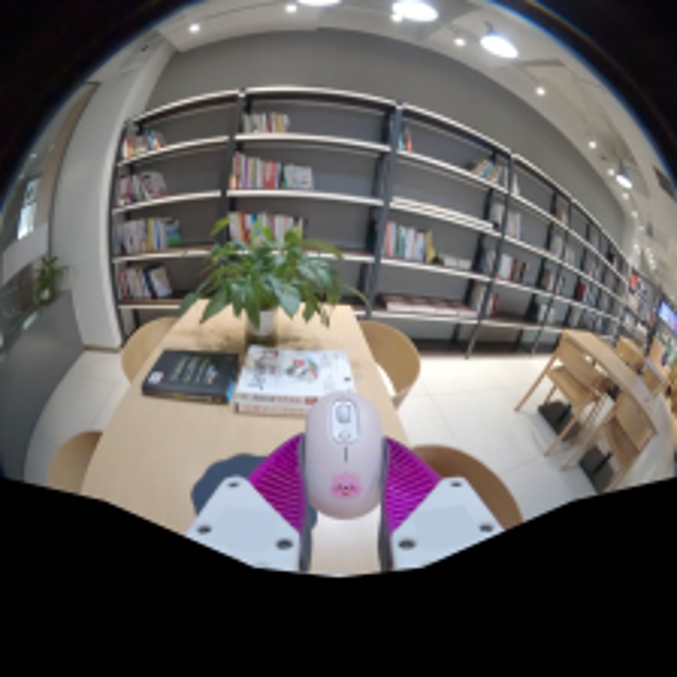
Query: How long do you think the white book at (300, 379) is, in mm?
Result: 257 mm
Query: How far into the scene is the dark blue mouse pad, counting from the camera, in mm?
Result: 376 mm
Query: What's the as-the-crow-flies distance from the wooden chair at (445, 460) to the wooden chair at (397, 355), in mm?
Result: 513 mm
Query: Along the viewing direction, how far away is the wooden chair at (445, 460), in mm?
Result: 545 mm
